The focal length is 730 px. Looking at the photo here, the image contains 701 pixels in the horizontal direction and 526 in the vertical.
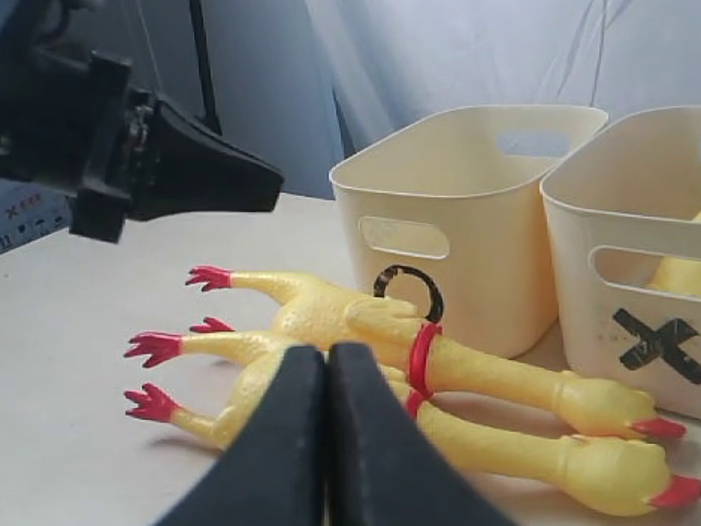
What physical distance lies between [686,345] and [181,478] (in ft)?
1.099

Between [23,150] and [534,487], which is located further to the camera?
[534,487]

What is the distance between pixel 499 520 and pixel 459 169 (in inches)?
27.05

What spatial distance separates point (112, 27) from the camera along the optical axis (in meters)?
1.937

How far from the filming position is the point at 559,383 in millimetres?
478

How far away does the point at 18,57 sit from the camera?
0.297 meters

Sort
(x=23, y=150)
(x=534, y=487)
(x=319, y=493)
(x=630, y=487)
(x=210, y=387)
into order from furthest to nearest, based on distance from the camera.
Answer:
(x=210, y=387)
(x=534, y=487)
(x=630, y=487)
(x=23, y=150)
(x=319, y=493)

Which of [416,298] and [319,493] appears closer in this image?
[319,493]

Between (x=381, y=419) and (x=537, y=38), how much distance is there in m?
0.841

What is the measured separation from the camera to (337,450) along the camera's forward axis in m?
0.094

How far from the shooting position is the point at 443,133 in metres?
0.725

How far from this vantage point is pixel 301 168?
148.5cm

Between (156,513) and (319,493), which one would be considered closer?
(319,493)

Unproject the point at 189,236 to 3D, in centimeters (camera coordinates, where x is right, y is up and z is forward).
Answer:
(-20.3, 3.3, 91.8)

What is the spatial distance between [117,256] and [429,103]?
0.483 meters

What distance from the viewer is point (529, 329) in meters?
0.573

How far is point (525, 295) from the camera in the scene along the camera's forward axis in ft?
1.817

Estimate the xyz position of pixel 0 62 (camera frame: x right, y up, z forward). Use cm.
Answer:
(-14.4, 8.3, 29.6)

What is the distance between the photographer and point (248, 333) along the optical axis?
49.2 cm

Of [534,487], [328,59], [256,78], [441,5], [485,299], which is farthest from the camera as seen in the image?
[256,78]

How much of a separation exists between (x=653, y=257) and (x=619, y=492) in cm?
16.4

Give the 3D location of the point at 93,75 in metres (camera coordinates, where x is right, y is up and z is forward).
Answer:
(-0.111, 0.081, 0.310)

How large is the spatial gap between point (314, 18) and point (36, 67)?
37.66 inches
